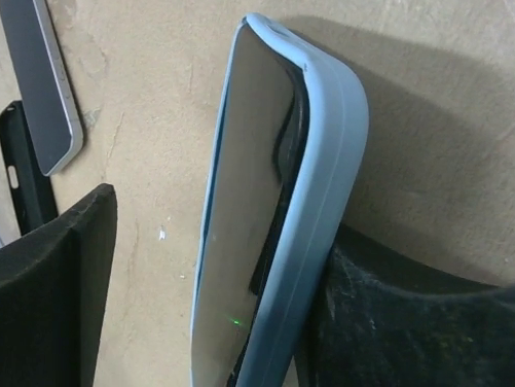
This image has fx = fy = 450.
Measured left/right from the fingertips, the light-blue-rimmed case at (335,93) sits 2.6 cm to the right.
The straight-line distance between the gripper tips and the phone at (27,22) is 20.6 cm.
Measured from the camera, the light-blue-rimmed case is 8.1 cm away.
